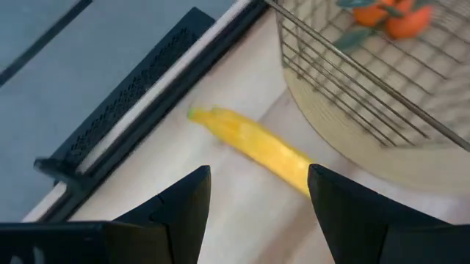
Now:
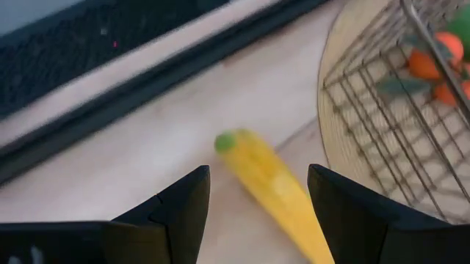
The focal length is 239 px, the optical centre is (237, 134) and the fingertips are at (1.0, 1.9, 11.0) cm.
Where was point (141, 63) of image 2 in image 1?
[155, 92]
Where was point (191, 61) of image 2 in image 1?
[183, 79]
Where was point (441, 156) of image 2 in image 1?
[415, 85]
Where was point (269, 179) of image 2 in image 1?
[237, 132]
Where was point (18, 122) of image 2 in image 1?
[96, 151]
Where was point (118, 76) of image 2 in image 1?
[143, 105]
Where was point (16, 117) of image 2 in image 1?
[95, 148]
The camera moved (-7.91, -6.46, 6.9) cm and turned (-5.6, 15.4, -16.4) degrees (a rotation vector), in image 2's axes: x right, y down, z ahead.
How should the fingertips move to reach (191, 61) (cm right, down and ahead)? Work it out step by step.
In image 1: (183, 79)
Lens distortion: small
Corrected for the turn = (183, 79) rotated by (5.6, -15.4, 16.4) degrees = (132, 22)
Disparity in x = 132 - 191 = -59 px
Pixels from centre = 132 - 237 = -105 px
Depth = (focal length * move right - pixels from centre * move ahead) / disparity = (239 * (-7.91) - (-105) * 6.9) / (-59) = (-1890.49 - (-724.5)) / (-59) = -1165.99 / (-59) = 19.8 cm
Right of the camera = (x - centre x) * depth / focal length = (191 - 237) * 19.8 / 239 = -3.8 cm
Down from the camera = (y - centre y) * depth / focal length = (61 - 134) * 19.8 / 239 = -6.0 cm
From the fingertips = (right, down, depth) - fingertips = (-3.8, -6.0, 19.8) - (1.0, 1.9, 11.0) = (-4.8, -7.9, 8.8) cm
Would the fingertips close on that exact spot? no
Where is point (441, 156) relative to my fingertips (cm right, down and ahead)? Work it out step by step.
In image 1: (415, 85)
Lens distortion: small
Corrected for the turn = (415, 85) rotated by (5.6, -15.4, 16.4) degrees = (341, 107)
Disparity in x = 341 - 441 = -100 px
Pixels from centre = 341 - 237 = 104 px
Depth = (focal length * move right - pixels from centre * move ahead) / disparity = (239 * (-7.91) - 104 * 6.9) / (-100) = (-1890.49 - 717.6) / (-100) = -2608.09 / (-100) = 26.1 cm
Right of the camera ≈ 22.7 cm
Down from the camera ≈ 2.5 cm
From the fingertips = (right, down, depth) - fingertips = (22.7, 2.5, 26.1) - (1.0, 1.9, 11.0) = (21.7, 0.6, 15.1) cm
Would the fingertips close on that exact spot? no
